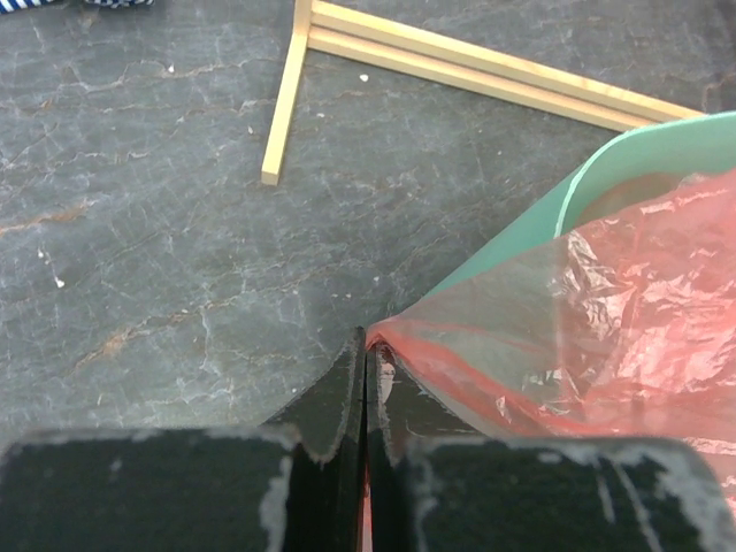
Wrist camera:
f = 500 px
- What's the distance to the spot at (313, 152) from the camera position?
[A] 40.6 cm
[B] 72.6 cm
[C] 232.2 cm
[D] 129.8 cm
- A
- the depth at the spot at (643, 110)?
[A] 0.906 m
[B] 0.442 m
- B
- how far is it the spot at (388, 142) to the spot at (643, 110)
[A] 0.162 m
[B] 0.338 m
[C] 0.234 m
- C
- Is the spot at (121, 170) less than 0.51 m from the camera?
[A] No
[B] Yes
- B
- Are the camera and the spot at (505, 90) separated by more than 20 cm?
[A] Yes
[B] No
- A
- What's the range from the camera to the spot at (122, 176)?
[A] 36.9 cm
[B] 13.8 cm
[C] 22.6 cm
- A
